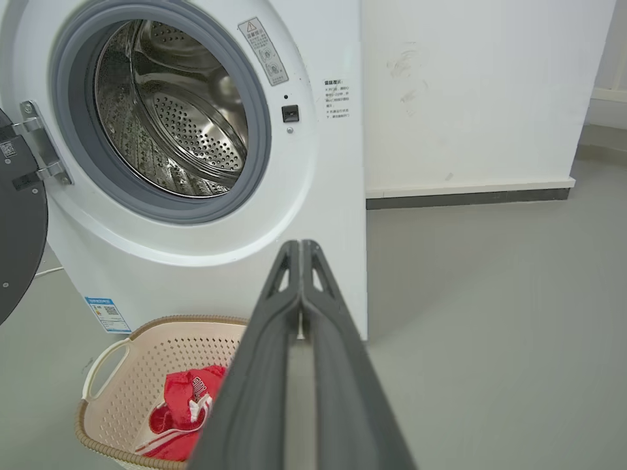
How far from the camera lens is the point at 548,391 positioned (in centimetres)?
58.3

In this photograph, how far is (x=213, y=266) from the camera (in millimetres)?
588

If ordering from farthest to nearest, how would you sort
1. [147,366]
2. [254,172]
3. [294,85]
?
1. [147,366]
2. [254,172]
3. [294,85]

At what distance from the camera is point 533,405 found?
566mm

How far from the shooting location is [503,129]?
3.248ft

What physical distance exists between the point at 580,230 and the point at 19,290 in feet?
4.385

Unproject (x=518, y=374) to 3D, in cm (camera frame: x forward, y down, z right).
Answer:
(61.5, 26.0, 38.2)

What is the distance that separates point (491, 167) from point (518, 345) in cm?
60.6

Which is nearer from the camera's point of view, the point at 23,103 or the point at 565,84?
the point at 23,103

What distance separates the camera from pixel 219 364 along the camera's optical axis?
0.638 metres

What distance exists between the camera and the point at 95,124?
52.8 cm

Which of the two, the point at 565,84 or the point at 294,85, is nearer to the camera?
the point at 294,85

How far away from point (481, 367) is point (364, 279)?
0.986 ft

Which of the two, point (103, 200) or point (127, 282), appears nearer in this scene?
point (103, 200)

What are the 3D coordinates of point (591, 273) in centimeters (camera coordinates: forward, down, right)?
(80.9, 9.4, 68.0)

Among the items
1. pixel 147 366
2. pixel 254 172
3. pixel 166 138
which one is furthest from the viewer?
pixel 166 138

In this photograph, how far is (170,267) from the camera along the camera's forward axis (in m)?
0.600

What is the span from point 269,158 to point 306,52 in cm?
15.6

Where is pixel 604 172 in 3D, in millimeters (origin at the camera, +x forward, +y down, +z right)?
(1217, -232, 1078)

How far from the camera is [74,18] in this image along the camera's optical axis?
1.309ft

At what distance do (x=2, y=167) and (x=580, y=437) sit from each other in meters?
0.987

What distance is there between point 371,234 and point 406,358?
454 mm

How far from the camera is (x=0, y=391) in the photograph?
0.669m
